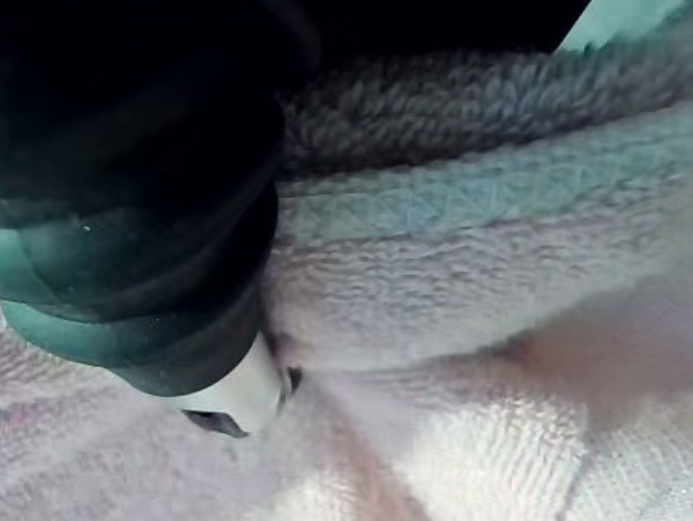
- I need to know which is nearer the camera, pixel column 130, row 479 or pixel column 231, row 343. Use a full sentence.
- Comparing pixel column 130, row 479 with pixel column 231, row 343, the nearer to the camera is pixel column 231, row 343.
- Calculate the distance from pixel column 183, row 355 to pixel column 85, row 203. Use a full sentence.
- distance from pixel column 183, row 355 to pixel column 85, row 203 is roughly 2.4 centimetres
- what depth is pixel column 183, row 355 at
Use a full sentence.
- Pixel column 183, row 355 sits 6.1 centimetres from the camera.
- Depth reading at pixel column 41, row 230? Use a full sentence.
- Pixel column 41, row 230 is at a depth of 5.0 centimetres.
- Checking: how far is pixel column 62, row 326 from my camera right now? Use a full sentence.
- The depth at pixel column 62, row 326 is 5.7 centimetres.
